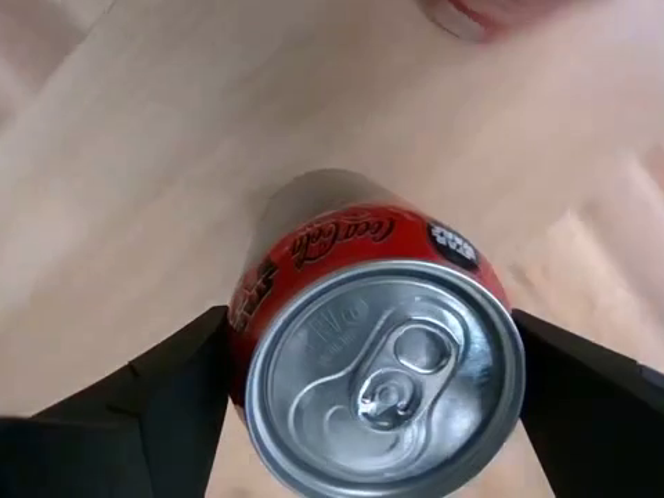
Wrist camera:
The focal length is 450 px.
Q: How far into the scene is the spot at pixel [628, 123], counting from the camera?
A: 19.1 cm
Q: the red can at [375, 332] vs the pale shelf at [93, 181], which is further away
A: the pale shelf
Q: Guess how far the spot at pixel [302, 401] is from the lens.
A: 8.3 cm
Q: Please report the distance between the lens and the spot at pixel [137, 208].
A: 19.6 cm
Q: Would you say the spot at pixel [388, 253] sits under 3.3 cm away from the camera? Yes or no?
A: no
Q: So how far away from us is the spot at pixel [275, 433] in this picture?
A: 8.4 cm
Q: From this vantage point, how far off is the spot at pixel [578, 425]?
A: 7.6 cm
